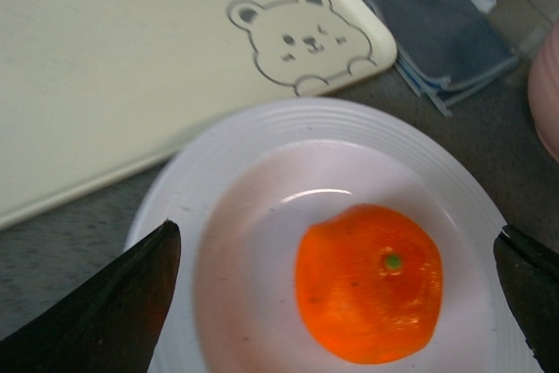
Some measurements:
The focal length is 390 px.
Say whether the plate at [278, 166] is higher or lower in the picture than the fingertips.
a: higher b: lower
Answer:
a: higher
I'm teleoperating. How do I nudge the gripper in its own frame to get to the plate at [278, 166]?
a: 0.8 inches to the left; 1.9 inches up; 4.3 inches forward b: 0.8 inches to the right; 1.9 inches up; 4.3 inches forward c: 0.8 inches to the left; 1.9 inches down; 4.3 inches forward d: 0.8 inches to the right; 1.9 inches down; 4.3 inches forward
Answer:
c: 0.8 inches to the left; 1.9 inches down; 4.3 inches forward
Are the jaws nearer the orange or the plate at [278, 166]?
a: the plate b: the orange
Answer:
b: the orange
